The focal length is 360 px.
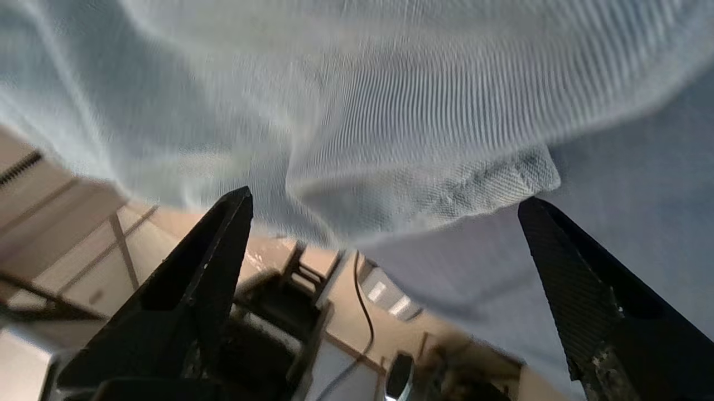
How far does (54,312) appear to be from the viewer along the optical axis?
35.6cm

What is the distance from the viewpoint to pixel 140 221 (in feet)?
5.888
